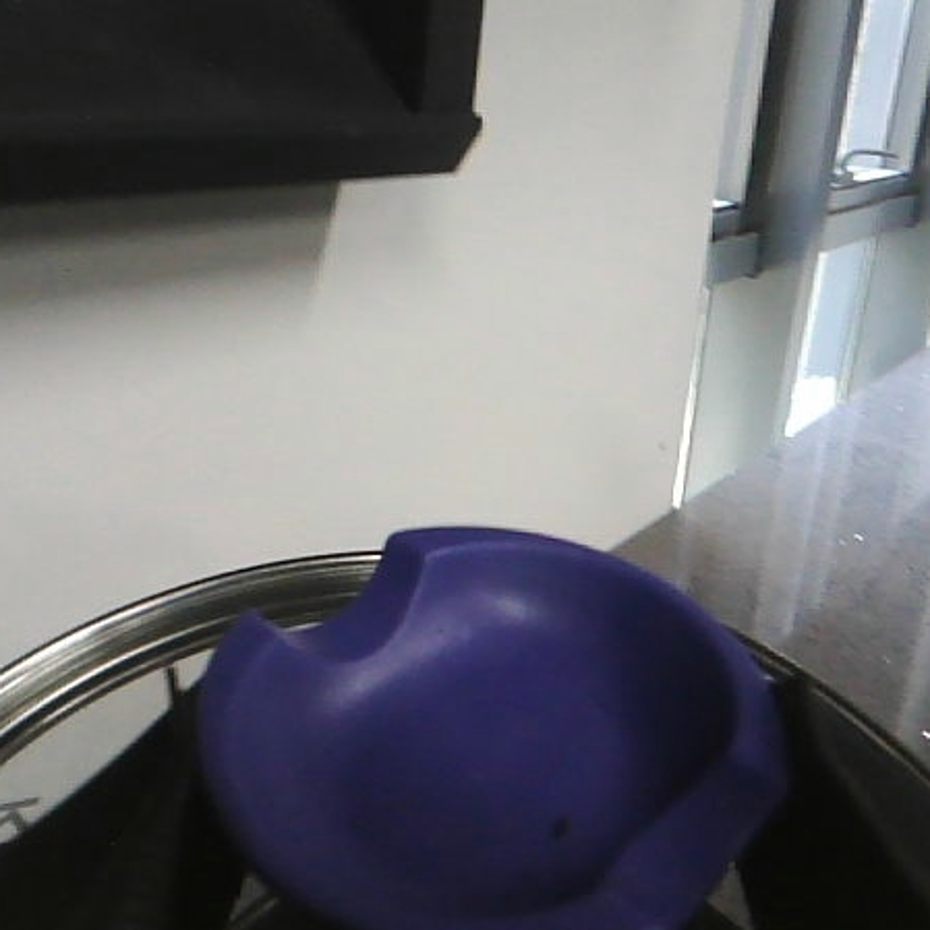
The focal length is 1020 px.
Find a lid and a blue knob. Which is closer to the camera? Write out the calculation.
Lid: at (50, 663), depth ≈ 18.3 cm
Blue knob: at (487, 786), depth ≈ 11.4 cm
Depths: 11.4 < 18.3
Closer: blue knob
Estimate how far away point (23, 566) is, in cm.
37.5
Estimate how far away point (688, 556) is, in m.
0.77
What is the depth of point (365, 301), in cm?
48.9
